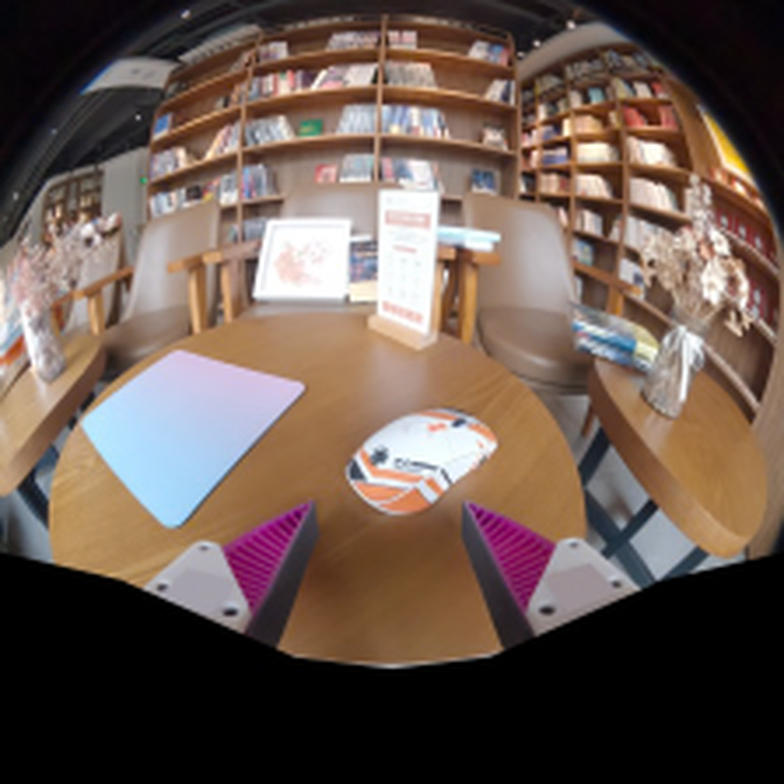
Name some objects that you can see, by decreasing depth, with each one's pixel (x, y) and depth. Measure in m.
- book: [323, 173]; 1.609 m
- book: [628, 271]; 1.594 m
- book: [484, 180]; 1.546 m
- brown leather chair: [523, 309]; 0.935 m
- brown leather chair: [358, 201]; 0.895 m
- book: [362, 250]; 0.877 m
- white framed picture: [299, 260]; 0.869 m
- brown leather chair: [155, 313]; 0.852 m
- book: [586, 320]; 0.464 m
- white menu sign stand: [407, 218]; 0.353 m
- blue pink mouse pad: [176, 428]; 0.251 m
- white orange computer mouse: [404, 467]; 0.202 m

